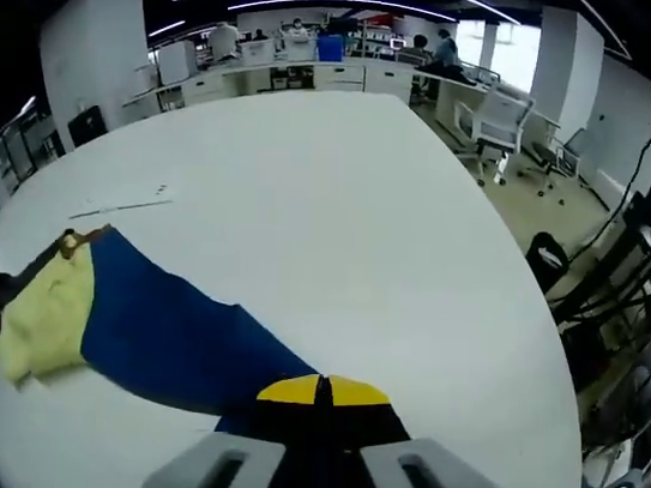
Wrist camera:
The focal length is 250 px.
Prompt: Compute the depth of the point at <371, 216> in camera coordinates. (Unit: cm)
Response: 27.2 centimeters

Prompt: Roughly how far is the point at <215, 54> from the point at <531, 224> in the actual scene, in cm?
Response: 454.1 centimeters

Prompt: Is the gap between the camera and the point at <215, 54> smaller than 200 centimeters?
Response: nope

